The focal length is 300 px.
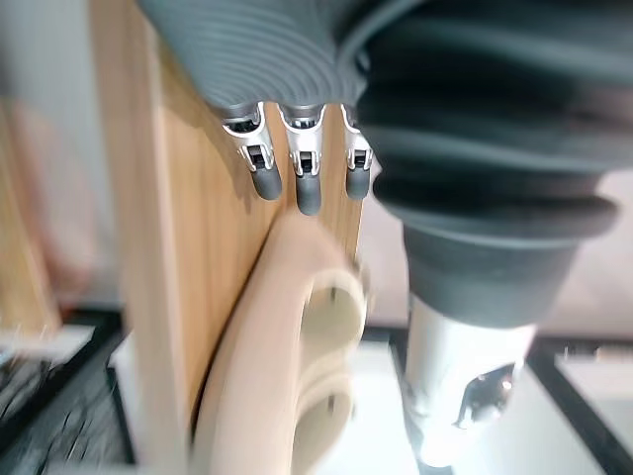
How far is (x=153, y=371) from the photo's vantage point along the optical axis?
81 mm

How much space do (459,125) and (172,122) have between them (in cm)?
6.1

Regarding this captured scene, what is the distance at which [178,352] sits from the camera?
0.081m

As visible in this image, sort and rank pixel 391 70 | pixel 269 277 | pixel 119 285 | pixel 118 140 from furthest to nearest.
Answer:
pixel 119 285, pixel 269 277, pixel 118 140, pixel 391 70

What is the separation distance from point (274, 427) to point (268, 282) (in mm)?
56

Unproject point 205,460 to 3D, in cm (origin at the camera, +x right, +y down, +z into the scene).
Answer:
(-3.3, 5.9, 8.1)

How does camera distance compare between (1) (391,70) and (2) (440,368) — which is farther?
(2) (440,368)

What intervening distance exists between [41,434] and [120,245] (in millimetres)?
267

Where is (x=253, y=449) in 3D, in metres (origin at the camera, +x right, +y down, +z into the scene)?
(-0.019, 0.055, 0.081)

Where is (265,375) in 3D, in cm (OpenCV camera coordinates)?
(-1.9, 4.2, 9.6)

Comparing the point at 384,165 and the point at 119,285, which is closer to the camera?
the point at 384,165

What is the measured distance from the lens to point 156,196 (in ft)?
0.217

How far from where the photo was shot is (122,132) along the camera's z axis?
64mm

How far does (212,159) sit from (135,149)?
0.027m

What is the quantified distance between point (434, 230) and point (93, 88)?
33.4 cm

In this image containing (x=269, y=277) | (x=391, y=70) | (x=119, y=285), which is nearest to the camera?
(x=391, y=70)

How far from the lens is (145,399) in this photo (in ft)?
0.275

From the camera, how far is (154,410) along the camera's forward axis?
3.32 inches

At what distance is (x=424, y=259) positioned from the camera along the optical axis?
70 mm

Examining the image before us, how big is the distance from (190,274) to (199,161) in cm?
3.1

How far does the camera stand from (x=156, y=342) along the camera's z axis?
79mm

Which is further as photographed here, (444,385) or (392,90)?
(444,385)

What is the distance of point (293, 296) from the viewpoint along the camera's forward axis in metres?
0.127
